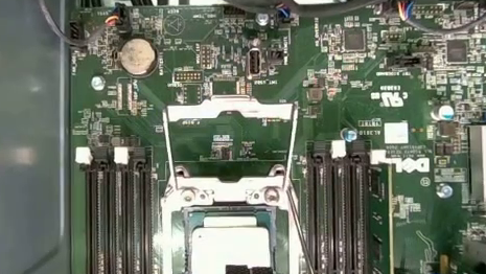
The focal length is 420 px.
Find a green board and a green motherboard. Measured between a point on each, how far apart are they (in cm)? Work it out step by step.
Green board: pixel (361, 72), depth ≈ 23.4 cm
Green motherboard: pixel (368, 107), depth ≈ 23.3 cm
Offset in the image plane ≈ 2.0 cm
Depth offset = 23.4 − 23.3 = 0.1 cm
Straight-line distance = √(offset in the image plane² + depth offset²) = √(2.0² + 0.1²) = 2.0 cm
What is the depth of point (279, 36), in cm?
23.6
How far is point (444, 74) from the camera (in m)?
0.233
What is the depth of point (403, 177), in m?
0.232
